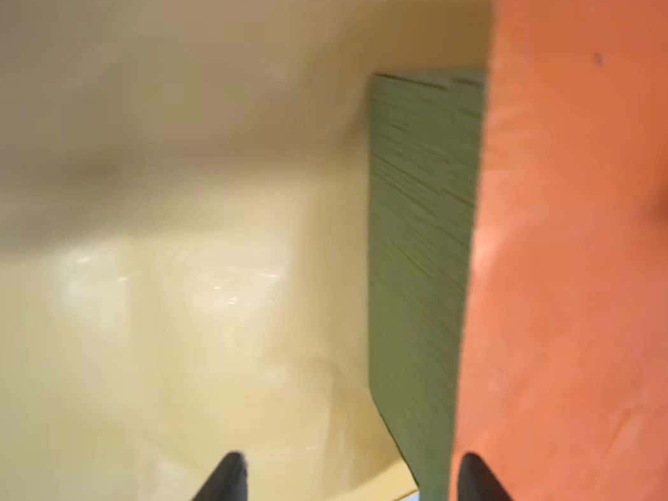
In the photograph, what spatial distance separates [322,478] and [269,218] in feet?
0.420

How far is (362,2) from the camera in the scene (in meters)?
0.128

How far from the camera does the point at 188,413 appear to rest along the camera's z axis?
0.168 meters

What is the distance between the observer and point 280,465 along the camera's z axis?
0.195 m

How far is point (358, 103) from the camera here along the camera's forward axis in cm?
14.0

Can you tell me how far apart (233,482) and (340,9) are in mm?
120

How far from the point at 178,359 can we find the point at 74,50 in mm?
97

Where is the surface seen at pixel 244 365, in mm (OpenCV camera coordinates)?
(-34, 41, 168)

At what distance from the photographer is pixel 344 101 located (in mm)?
139

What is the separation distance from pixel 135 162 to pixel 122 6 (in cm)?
3.9

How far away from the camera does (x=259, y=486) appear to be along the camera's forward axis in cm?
19.6

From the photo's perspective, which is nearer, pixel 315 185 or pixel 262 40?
pixel 262 40

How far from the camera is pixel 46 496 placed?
163 millimetres

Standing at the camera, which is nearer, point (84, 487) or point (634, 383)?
point (634, 383)

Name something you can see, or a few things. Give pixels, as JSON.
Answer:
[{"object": "gift box", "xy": [423, 256]}]

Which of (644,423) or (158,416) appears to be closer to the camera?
(644,423)

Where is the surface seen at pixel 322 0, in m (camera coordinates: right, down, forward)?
(-0.003, -0.069, 0.125)

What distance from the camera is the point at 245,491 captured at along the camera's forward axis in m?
0.095
